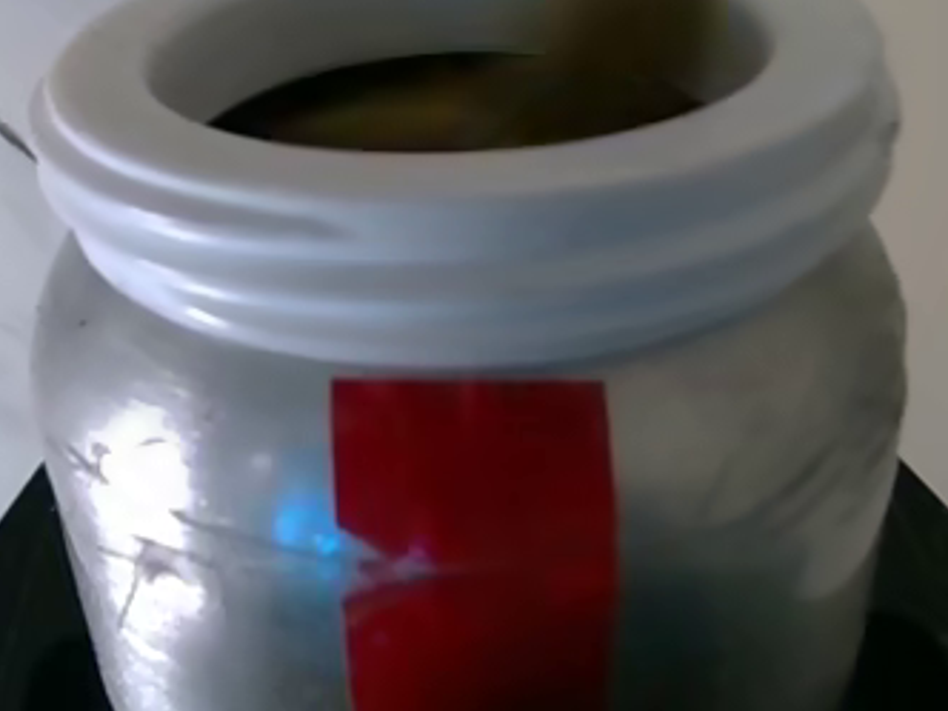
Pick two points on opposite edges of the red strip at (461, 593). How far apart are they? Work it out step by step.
Actual size ≈ 1.5 cm
Endpoints: (352, 593), (615, 593)
Apparent size = 615 − 352 = 263 px
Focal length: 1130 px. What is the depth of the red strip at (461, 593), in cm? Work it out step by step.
Distance from the camera = focal length × actual size ÷ apparent size = 1130 × 1.5 ÷ 263 = 6.4 cm
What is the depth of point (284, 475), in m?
0.064
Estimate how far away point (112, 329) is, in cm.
6.9
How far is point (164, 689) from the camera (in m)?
0.075
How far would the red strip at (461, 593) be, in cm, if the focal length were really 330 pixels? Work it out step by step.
Distance from the camera = focal length × actual size ÷ apparent size = 330 × 1.5 ÷ 263 = 1.9 cm
